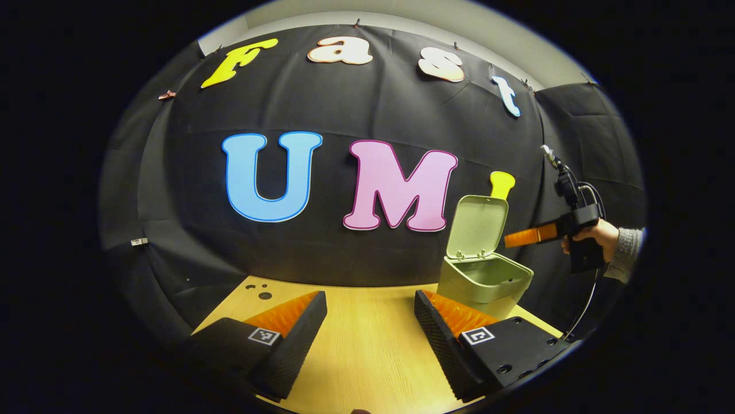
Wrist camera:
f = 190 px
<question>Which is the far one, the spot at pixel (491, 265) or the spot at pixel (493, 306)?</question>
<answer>the spot at pixel (491, 265)</answer>
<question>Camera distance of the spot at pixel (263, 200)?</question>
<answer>51.8 centimeters</answer>
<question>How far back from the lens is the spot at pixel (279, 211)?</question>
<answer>53.4 centimeters</answer>
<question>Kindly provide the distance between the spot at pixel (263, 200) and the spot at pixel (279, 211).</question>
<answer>6.8 centimeters</answer>
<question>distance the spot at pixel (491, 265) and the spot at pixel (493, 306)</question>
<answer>22.2 centimeters</answer>
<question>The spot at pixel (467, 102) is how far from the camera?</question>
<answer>50.7 centimeters</answer>
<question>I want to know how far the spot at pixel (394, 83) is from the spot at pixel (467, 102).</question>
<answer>29.6 centimeters</answer>
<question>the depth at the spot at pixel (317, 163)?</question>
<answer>51.7 centimeters</answer>
